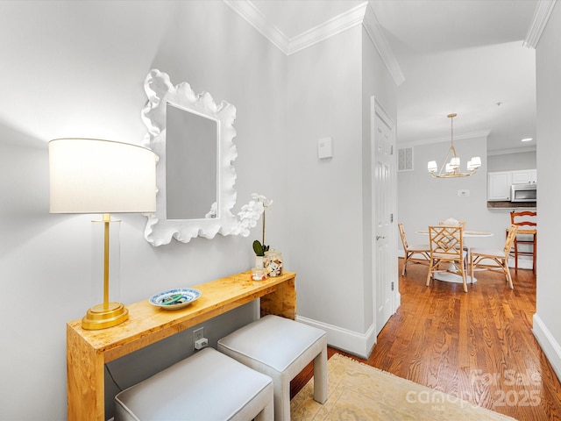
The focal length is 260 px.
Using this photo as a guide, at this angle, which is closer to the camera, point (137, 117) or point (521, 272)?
point (137, 117)

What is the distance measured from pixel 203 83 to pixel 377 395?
225cm

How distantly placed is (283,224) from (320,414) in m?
1.39

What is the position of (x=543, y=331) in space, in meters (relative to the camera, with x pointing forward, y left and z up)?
(2.12, -2.12, -0.98)

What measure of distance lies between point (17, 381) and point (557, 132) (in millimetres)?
3318

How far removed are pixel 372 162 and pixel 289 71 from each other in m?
1.14

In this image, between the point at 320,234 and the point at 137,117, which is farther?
the point at 320,234

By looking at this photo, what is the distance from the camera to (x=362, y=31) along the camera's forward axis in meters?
2.08

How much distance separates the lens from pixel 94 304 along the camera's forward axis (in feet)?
3.99

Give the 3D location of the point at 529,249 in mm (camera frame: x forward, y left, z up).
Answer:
(5129, -4854, -759)

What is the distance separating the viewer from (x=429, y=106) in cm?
403

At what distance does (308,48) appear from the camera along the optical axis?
92.4 inches

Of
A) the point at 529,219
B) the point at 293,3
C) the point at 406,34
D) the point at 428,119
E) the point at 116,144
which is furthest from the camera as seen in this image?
the point at 529,219

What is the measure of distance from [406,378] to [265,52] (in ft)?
8.81

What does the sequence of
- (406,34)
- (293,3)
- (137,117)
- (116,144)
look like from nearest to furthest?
(116,144)
(137,117)
(293,3)
(406,34)

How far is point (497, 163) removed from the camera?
7277 millimetres

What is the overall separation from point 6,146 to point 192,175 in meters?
0.81

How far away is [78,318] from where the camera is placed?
116cm

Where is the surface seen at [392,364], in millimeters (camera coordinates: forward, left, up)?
(1958, -830, -1143)

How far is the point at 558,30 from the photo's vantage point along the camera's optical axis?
1838mm

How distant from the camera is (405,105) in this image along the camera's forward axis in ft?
13.1

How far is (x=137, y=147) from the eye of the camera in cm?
105

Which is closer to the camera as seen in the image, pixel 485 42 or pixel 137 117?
pixel 137 117
